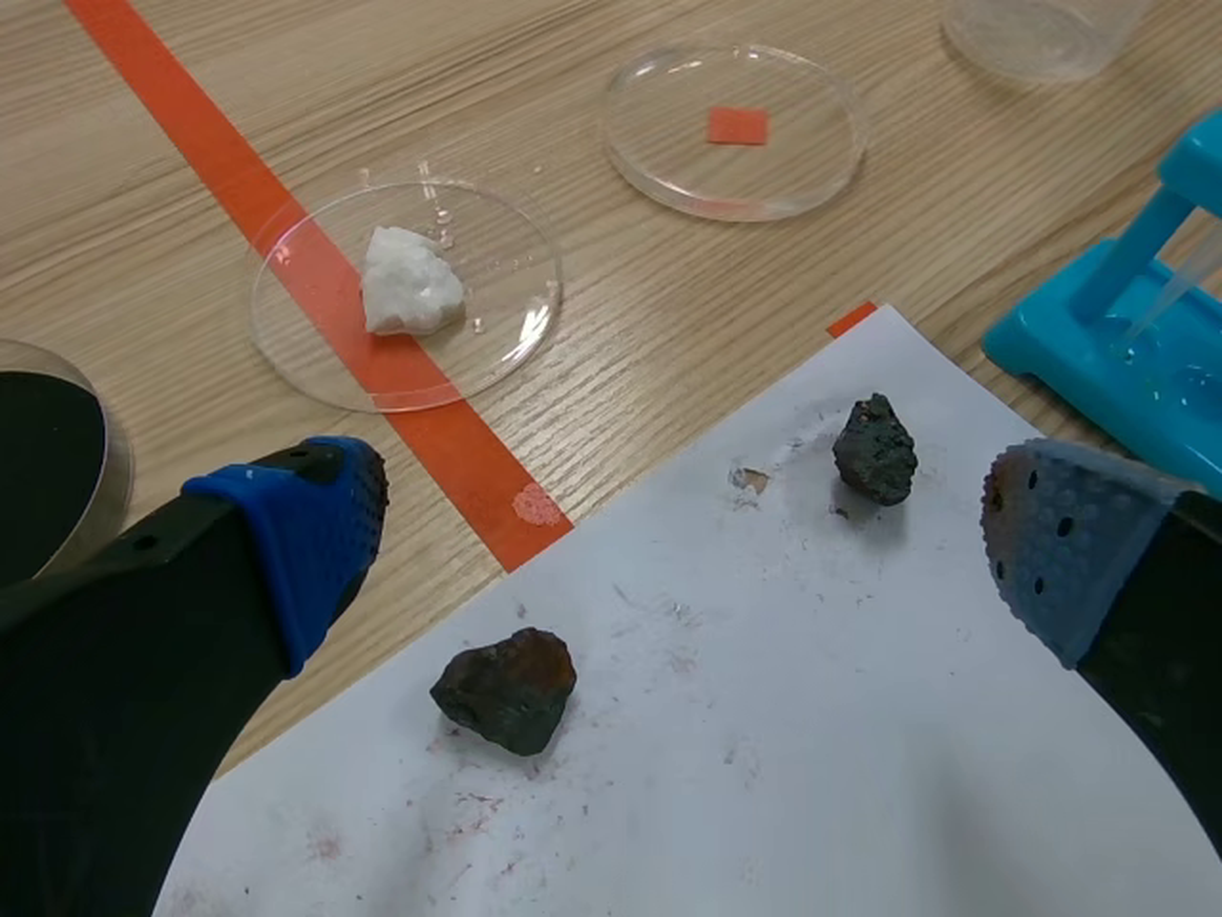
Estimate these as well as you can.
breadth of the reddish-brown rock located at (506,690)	2.4 cm.
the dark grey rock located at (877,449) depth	17.9 cm.
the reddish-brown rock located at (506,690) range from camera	14.9 cm.
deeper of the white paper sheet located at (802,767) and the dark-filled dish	The dark-filled dish.
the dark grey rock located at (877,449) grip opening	1.8 cm.
